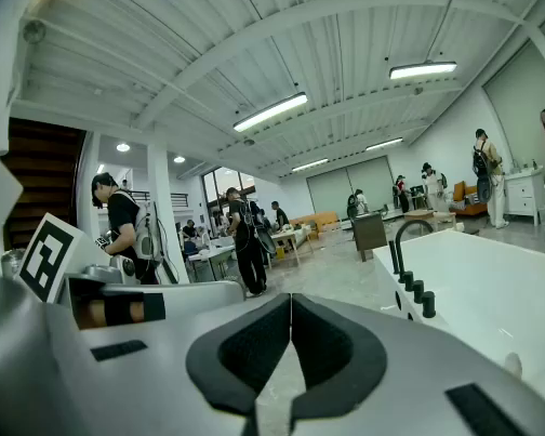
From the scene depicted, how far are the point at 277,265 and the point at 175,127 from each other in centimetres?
353.0

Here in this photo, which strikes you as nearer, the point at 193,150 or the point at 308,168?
the point at 193,150

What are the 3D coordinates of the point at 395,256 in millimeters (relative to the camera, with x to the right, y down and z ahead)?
(659, 219, 732)

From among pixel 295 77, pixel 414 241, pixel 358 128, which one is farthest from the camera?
pixel 358 128

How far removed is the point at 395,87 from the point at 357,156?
262.0 cm

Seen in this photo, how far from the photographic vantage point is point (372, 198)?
4543 mm

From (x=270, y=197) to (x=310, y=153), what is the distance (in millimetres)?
1926

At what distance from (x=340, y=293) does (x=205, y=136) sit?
11.378ft

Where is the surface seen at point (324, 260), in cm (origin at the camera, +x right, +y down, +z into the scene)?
(110.0, 90.6, 329.8)

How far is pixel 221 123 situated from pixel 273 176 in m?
2.728

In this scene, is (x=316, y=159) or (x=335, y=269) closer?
(x=335, y=269)

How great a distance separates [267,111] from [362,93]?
6.214 ft

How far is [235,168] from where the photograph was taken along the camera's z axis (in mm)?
4160

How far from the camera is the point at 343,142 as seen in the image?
14.014 feet

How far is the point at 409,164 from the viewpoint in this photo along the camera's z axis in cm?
397.0

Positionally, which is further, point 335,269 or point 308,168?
point 308,168

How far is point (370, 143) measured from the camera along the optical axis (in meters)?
4.165

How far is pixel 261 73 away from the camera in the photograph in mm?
1708

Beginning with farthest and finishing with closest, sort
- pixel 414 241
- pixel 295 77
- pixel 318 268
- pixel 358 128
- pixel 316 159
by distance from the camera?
pixel 316 159, pixel 358 128, pixel 318 268, pixel 295 77, pixel 414 241

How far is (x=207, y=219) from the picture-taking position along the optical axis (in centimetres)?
549.7

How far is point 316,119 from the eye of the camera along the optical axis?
2714 mm

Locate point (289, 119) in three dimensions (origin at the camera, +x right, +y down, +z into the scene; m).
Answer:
(0.299, -1.945, 2.907)

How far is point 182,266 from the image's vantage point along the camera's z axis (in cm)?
227.3
